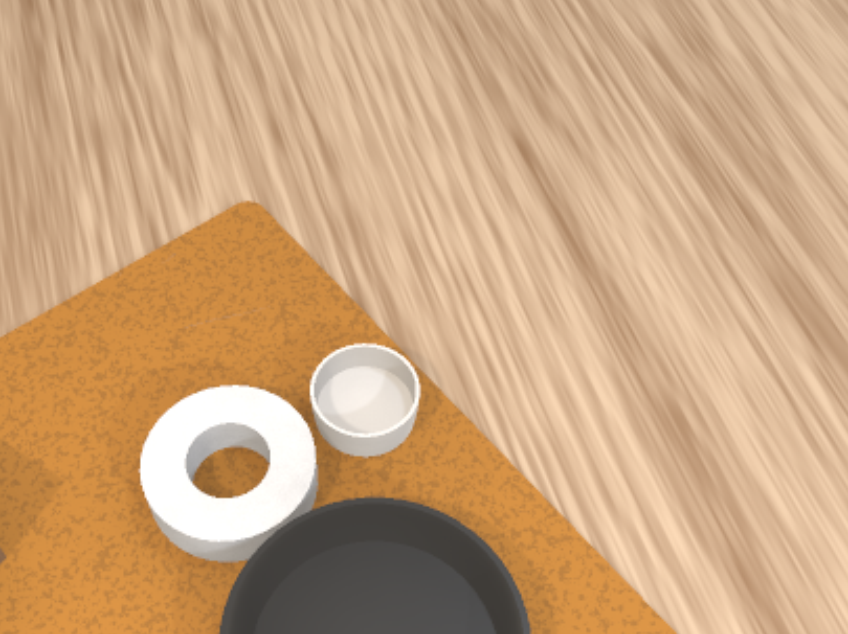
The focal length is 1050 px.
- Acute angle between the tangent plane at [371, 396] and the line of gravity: 90 degrees
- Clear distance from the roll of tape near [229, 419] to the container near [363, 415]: 6 mm
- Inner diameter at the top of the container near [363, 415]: 40 mm
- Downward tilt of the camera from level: 54 degrees
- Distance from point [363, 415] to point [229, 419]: 54 mm
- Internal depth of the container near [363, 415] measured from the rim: 14 mm
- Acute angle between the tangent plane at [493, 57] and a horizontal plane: 0 degrees
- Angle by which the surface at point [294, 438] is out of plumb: 90 degrees
